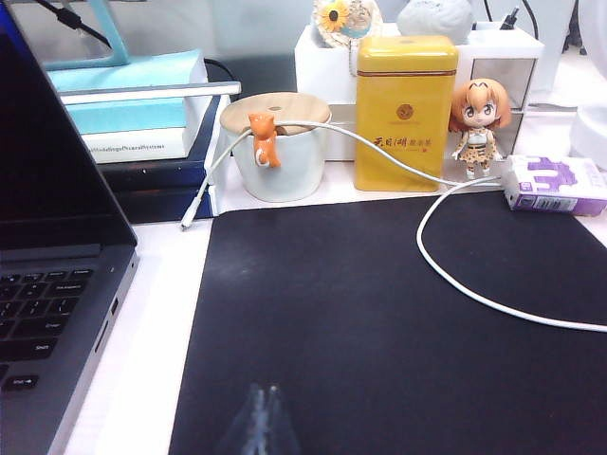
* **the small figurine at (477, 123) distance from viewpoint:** 402 millimeters.
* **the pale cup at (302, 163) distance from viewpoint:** 397 millimeters.
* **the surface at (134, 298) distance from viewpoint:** 317 millimeters.
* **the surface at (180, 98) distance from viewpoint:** 398 millimeters.
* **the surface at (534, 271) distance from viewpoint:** 323 millimeters.
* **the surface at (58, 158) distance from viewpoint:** 278 millimeters.
